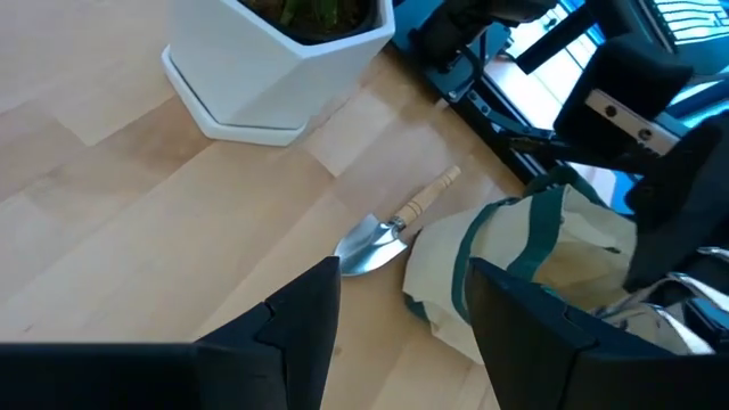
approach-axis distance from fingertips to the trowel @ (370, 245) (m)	0.201
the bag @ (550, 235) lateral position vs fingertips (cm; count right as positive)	9.9
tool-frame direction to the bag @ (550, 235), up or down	down
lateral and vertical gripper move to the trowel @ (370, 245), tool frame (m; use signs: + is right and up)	(-0.008, -0.088)
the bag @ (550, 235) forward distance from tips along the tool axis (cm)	10.5
